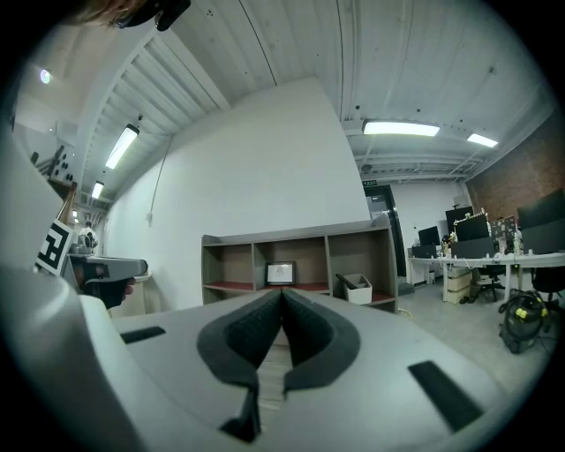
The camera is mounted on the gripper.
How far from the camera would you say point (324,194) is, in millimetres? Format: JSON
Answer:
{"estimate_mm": 656}
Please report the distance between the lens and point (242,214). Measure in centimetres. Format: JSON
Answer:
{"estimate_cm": 75.3}
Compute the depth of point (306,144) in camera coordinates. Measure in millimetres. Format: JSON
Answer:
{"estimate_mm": 744}
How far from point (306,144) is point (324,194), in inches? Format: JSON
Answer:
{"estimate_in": 14.1}
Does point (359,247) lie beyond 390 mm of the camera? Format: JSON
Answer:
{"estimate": true}
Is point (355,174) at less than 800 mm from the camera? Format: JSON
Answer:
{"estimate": true}
